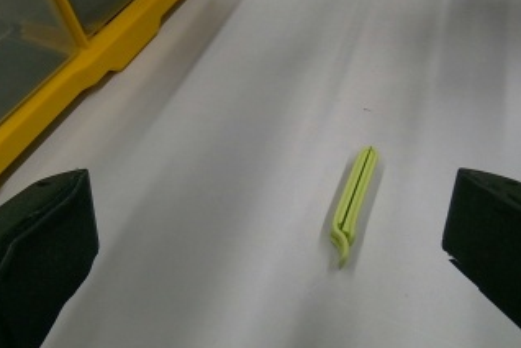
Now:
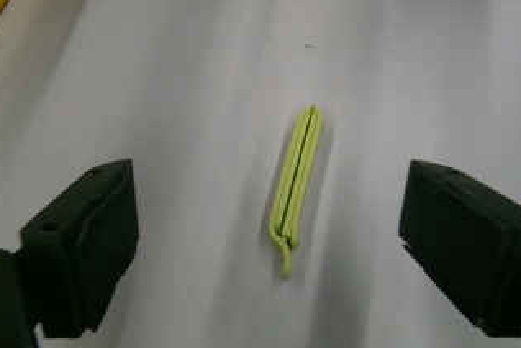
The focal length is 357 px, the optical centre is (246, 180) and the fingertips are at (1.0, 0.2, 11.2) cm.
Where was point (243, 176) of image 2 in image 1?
[311, 190]
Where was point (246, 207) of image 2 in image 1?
[312, 213]
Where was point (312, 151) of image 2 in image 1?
[368, 177]
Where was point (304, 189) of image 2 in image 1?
[361, 202]
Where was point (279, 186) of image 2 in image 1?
[341, 198]
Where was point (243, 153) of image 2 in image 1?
[312, 174]
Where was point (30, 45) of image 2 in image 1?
[154, 81]
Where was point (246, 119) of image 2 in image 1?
[316, 151]
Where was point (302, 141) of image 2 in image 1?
[361, 169]
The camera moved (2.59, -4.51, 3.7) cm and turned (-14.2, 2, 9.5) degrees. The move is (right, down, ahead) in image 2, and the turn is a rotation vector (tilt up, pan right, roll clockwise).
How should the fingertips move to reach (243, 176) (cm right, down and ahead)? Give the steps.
Same point in image 1: (311, 190)
Lens distortion: small
Corrected for the turn = (311, 190) rotated by (14.2, -2, -9.5) degrees = (293, 91)
Disparity in y = 91 - 176 = -85 px
Pixels from centre = 91 - 180 = -89 px
Depth = (focal length × move down - pixels from centre × move ahead) / disparity = (357 × (-4.51) - (-89) × 3.7) / (-85) = (-1610.07 - (-329.3)) / (-85) = -1280.77 / (-85) = 15.1 cm
Right of the camera = (x - centre x) × depth / focal length = (243 - 246) × 15.1 / 357 = -0.1 cm
Down from the camera = (y - centre y) × depth / focal length = (176 - 180) × 15.1 / 357 = -0.2 cm
From the fingertips = (right, down, depth) - fingertips = (-0.1, -0.2, 15.1) - (1.0, 0.2, 11.2) = (-1.1, -0.4, 3.9) cm
Between the fingers? no
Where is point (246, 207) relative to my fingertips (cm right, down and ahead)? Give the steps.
Same point in image 1: (312, 213)
Lens distortion: small
Corrected for the turn = (312, 213) rotated by (14.2, -2, -9.5) degrees = (297, 114)
Disparity in y = 114 - 207 = -93 px
Pixels from centre = 114 - 180 = -66 px
Depth = (focal length × move down - pixels from centre × move ahead) / disparity = (357 × (-4.51) - (-66) × 3.7) / (-93) = (-1610.07 - (-244.2)) / (-93) = -1365.87 / (-93) = 14.7 cm
Right of the camera = (x - centre x) × depth / focal length = (246 - 246) × 14.7 / 357 = 0.0 cm
Down from the camera = (y - centre y) × depth / focal length = (207 - 180) × 14.7 / 357 = 1.1 cm
From the fingertips = (right, down, depth) - fingertips = (0.0, 1.1, 14.7) - (1.0, 0.2, 11.2) = (-1.0, 0.9, 3.5) cm
Between the fingers? no
